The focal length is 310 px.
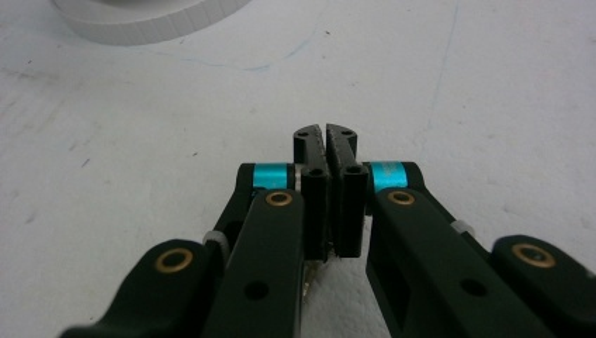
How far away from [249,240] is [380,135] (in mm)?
90

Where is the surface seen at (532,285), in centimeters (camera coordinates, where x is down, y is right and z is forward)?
(2.0, 4.1, 5.3)

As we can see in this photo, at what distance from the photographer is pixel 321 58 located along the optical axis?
16.1 cm

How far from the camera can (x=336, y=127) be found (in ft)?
0.36

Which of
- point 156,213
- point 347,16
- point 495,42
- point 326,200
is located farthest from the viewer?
point 347,16

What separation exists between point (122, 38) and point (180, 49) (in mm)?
40

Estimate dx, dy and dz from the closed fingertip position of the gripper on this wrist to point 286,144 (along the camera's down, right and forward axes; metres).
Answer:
(-0.017, -0.014, 0.025)

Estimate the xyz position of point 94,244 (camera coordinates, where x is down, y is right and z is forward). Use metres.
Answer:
(0.032, -0.085, 0.126)

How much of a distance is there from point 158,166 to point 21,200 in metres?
0.07

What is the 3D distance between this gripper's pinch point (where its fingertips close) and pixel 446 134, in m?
0.06

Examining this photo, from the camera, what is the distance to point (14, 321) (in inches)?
4.54

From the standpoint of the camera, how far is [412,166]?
0.292 feet

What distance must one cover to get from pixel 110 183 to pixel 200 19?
0.11 meters

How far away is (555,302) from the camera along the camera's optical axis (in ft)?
0.16

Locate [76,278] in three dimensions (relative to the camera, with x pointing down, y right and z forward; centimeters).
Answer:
(4.3, -8.8, 12.0)

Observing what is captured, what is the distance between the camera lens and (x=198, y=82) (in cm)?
16.5

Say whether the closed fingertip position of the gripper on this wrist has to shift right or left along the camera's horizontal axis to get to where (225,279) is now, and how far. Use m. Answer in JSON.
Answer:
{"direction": "left", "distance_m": 0.021}

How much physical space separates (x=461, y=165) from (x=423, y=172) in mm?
15

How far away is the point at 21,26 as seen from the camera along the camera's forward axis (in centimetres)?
21.7

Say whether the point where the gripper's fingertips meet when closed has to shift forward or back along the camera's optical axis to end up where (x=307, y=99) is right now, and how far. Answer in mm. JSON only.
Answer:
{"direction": "forward", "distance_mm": 37}

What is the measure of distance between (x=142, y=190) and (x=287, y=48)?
10.4cm

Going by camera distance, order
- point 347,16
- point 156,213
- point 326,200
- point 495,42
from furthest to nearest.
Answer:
point 347,16, point 495,42, point 156,213, point 326,200

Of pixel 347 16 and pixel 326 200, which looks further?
pixel 347 16

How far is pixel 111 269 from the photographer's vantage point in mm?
120

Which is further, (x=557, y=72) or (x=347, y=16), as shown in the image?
(x=347, y=16)

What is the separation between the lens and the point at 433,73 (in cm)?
14.6

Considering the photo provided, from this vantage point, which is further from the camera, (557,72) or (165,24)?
(165,24)
